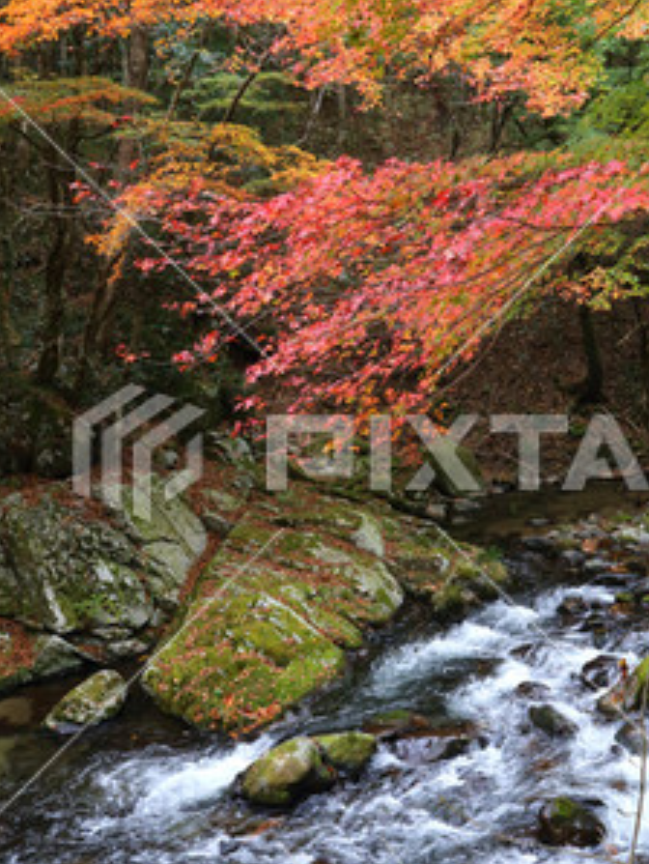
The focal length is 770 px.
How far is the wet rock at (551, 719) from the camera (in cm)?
605.9
